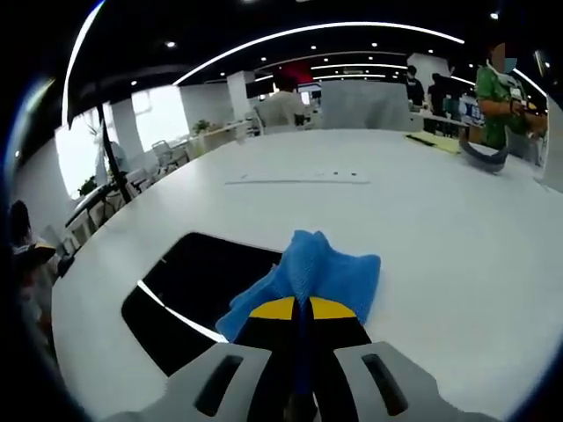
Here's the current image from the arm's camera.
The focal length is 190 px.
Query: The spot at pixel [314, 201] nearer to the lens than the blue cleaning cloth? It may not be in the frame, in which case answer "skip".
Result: no
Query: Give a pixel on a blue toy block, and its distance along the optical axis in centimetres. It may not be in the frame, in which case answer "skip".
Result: skip
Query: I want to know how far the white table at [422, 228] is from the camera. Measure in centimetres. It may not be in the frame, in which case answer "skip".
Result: I'd say 17.7 centimetres.
